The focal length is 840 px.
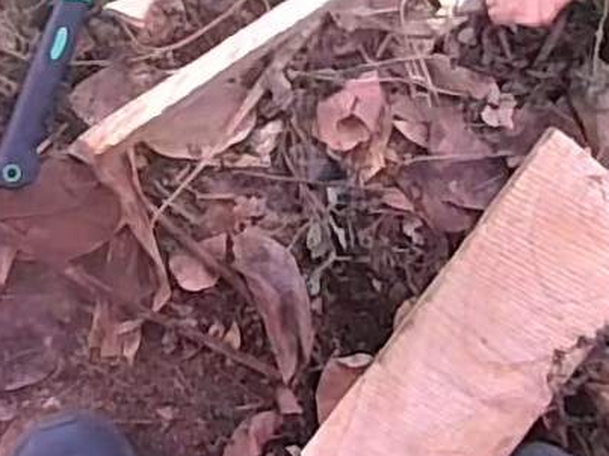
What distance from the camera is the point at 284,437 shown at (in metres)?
0.644

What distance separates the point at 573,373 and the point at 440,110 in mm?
219

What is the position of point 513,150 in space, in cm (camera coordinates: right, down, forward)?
(15.9, -6.1, 65.6)

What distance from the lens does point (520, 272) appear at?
63.9 cm

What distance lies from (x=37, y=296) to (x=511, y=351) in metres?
0.351

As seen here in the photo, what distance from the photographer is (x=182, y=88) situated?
401mm

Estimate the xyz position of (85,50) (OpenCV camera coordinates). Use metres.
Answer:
(-0.158, -0.128, 0.590)

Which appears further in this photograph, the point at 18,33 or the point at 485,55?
the point at 485,55

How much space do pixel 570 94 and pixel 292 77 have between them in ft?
0.706

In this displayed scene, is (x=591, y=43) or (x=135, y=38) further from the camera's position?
(x=591, y=43)

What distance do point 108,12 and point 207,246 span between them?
0.186 m

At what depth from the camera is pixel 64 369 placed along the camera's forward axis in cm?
62.2

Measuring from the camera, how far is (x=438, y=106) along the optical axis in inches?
25.27

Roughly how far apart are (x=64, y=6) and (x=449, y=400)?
400mm

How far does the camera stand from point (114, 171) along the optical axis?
0.594 meters

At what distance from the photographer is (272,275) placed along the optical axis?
0.623 m

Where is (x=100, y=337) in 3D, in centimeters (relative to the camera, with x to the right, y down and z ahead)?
(-15.2, 8.0, 62.4)

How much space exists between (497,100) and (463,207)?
8.8cm

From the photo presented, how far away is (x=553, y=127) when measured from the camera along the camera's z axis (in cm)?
63.4

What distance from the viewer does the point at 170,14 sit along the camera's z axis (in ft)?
1.965
